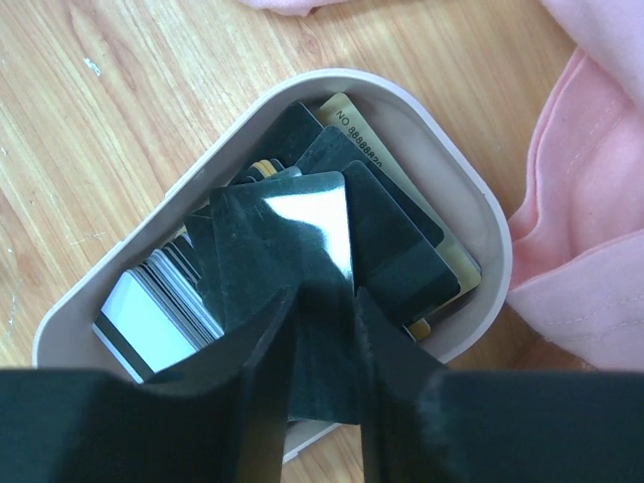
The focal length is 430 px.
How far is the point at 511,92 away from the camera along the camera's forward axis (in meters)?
0.15

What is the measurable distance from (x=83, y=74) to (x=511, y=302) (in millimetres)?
201

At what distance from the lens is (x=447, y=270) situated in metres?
0.14

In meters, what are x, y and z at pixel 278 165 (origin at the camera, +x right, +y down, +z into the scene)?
(-0.015, -0.026, 0.150)

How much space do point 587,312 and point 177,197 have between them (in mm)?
136

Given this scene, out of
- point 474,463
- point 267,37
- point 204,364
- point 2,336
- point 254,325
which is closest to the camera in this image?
point 474,463

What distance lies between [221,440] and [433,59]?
147 millimetres

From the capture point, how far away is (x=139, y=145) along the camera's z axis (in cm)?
19.6

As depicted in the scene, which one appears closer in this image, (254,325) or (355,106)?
(254,325)

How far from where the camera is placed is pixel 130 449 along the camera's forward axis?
1.68 inches

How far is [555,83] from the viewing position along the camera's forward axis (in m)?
0.15

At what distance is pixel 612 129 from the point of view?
0.14 meters

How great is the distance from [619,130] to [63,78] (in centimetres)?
22.9

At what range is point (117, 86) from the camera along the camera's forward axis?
0.19 metres

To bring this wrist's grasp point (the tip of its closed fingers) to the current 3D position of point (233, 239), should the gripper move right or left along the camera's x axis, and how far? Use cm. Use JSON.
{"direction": "left", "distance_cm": 3.1}

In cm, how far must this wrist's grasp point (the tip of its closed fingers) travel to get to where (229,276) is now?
3.3

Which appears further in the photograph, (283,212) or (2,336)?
(2,336)

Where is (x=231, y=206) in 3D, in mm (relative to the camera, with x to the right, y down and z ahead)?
(-30, -12, 147)

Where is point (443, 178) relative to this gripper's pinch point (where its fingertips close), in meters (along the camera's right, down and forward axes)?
(0.042, -0.041, 0.001)

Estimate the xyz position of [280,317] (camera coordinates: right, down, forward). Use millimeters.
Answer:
(-11, 20, 114)

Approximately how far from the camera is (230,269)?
0.15m

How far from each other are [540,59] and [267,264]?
120 mm

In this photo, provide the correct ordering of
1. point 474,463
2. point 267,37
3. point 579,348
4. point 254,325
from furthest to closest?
1. point 267,37
2. point 579,348
3. point 254,325
4. point 474,463

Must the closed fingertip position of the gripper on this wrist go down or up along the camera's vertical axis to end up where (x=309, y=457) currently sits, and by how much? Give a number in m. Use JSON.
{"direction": "down", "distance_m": 0.084}

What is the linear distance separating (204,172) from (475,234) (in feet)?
0.31

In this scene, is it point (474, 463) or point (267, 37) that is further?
point (267, 37)

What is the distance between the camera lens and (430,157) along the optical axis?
15.1 centimetres
